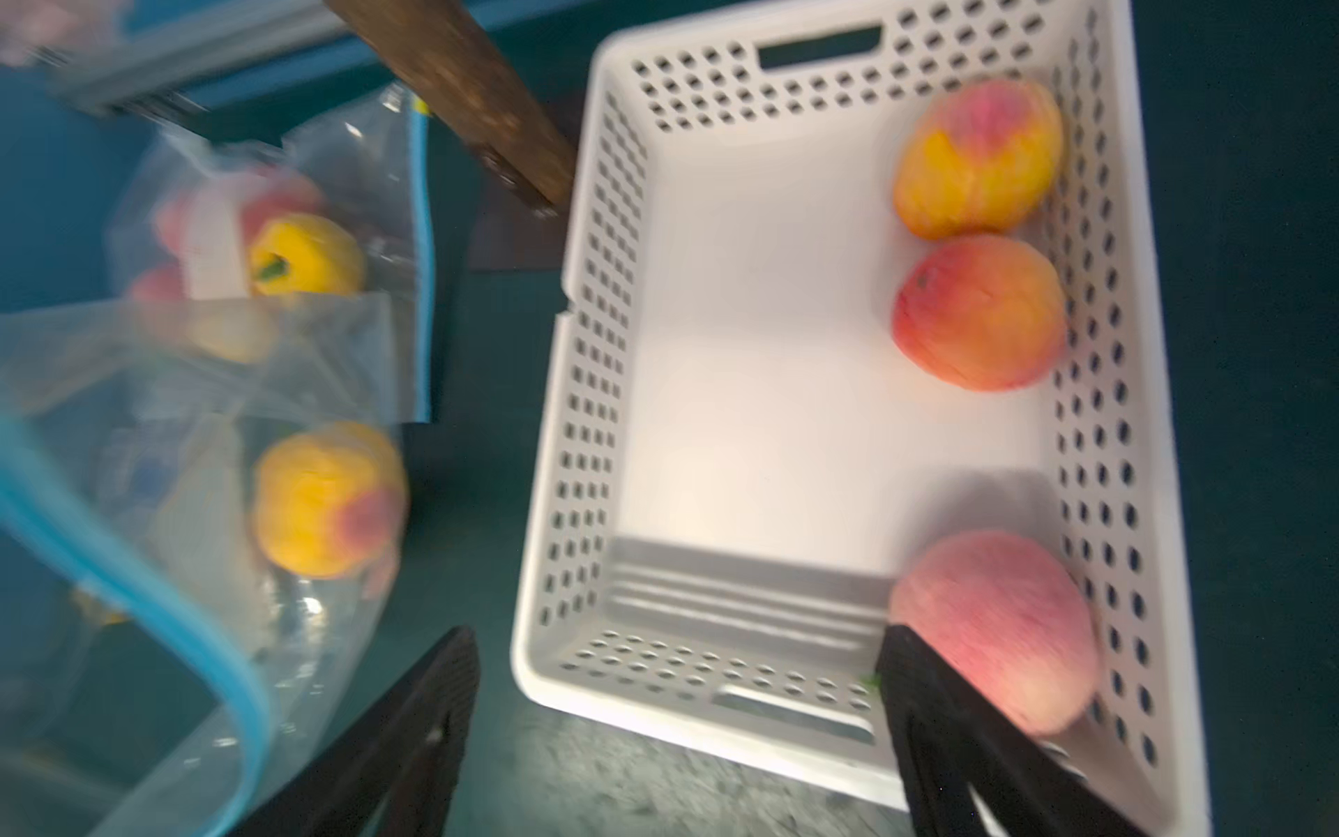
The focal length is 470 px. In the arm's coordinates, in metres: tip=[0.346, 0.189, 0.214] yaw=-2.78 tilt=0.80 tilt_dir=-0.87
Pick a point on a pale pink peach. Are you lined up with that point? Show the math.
Pale pink peach: at (999, 624)
Going straight down, the gripper lands at: (781, 582)
Error right in the picture ≈ 0.094 m
Error up in the picture ≈ -0.009 m
Picture right, in the arm's axes = (cos(yaw), sin(yaw)) = (cos(-2.78), sin(-2.78)) = (-0.935, -0.354)
Picture up, in the arm's axes = (-sin(yaw), cos(yaw)) = (0.354, -0.935)
Move = error right · picture right + error up · picture up = 0.094 · (-0.935, -0.354) + (-0.009) · (0.354, -0.935) = (-0.091, -0.025) m
Goal = tip + move = (0.346, 0.189) + (-0.091, -0.025) = (0.255, 0.164) m
Distance to move = √((-0.091)² + (-0.025)²) = 0.094 m
Lined up (within 0.02 m)? 0.094 ≥ 0.02, so no
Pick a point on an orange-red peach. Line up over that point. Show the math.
Orange-red peach: at (978, 312)
Going straight down, the gripper lands at: (781, 582)
Error right in the picture ≈ 0.104 m
Error up in the picture ≈ 0.116 m
Picture right, in the arm's axes = (cos(yaw), sin(yaw)) = (cos(-2.78), sin(-2.78)) = (-0.935, -0.354)
Picture up, in the arm's axes = (-sin(yaw), cos(yaw)) = (0.354, -0.935)
Move = error right · picture right + error up · picture up = 0.104 · (-0.935, -0.354) + 0.116 · (0.354, -0.935) = (-0.056, -0.145) m
Goal = tip + move = (0.346, 0.189) + (-0.056, -0.145) = (0.290, 0.044) m
Distance to move = √((-0.056)² + (-0.145)²) = 0.155 m
Lined up to begin with (within 0.02 m)? 0.155 ≥ 0.02, so no
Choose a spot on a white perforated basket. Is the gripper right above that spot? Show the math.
White perforated basket: at (601, 289)
Going straight down, the gripper lands at: (781, 582)
Error right in the picture ≈ -0.087 m
Error up in the picture ≈ 0.154 m
Picture right, in the arm's axes = (cos(yaw), sin(yaw)) = (cos(-2.78), sin(-2.78)) = (-0.935, -0.354)
Picture up, in the arm's axes = (-sin(yaw), cos(yaw)) = (0.354, -0.935)
Move = error right · picture right + error up · picture up = -0.087 · (-0.935, -0.354) + 0.154 · (0.354, -0.935) = (0.136, -0.113) m
Goal = tip + move = (0.346, 0.189) + (0.136, -0.113) = (0.482, 0.076) m
Distance to move = √(0.136² + (-0.113)²) = 0.177 m
Lined up (within 0.02 m)? 0.177 ≥ 0.02, so no
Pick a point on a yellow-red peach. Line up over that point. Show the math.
Yellow-red peach: at (978, 160)
Going straight down, the gripper lands at: (781, 582)
Error right in the picture ≈ 0.115 m
Error up in the picture ≈ 0.190 m
Picture right, in the arm's axes = (cos(yaw), sin(yaw)) = (cos(-2.78), sin(-2.78)) = (-0.935, -0.354)
Picture up, in the arm's axes = (-sin(yaw), cos(yaw)) = (0.354, -0.935)
Move = error right · picture right + error up · picture up = 0.115 · (-0.935, -0.354) + 0.190 · (0.354, -0.935) = (-0.040, -0.218) m
Goal = tip + move = (0.346, 0.189) + (-0.040, -0.218) = (0.306, -0.029) m
Distance to move = √((-0.040)² + (-0.218)²) = 0.222 m
Lined up to begin with (within 0.02 m)? 0.222 ≥ 0.02, so no
